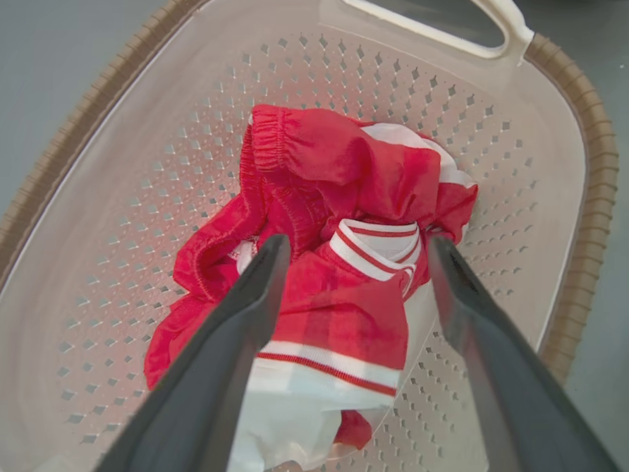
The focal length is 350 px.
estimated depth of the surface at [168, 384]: 0.065m
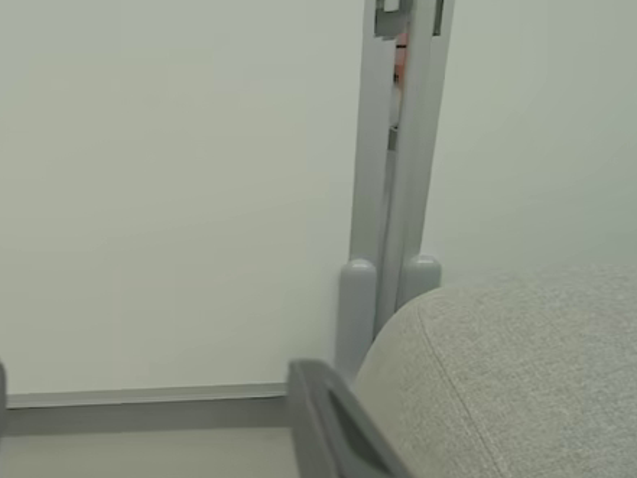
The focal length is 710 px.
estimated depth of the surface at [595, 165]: 0.815m
